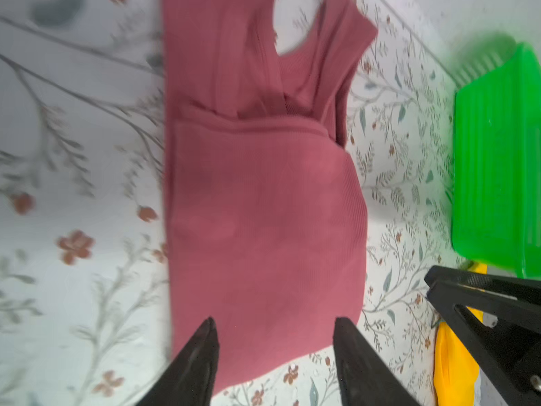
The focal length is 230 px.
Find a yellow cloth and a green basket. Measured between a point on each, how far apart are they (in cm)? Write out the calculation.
Yellow cloth: at (452, 359), depth: about 35.7 cm
Green basket: at (502, 157), depth: about 36.4 cm
Gap across the image: about 30.9 cm
Depth gap = 36.4 - 35.7 = 0.7 cm
Straight-line distance = sqrt(gap across the image^2 + depth gap^2) = sqrt(30.9^2 + 0.7^2) = 30.9 cm
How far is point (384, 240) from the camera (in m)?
0.281
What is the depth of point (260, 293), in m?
0.176
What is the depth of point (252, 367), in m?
0.174
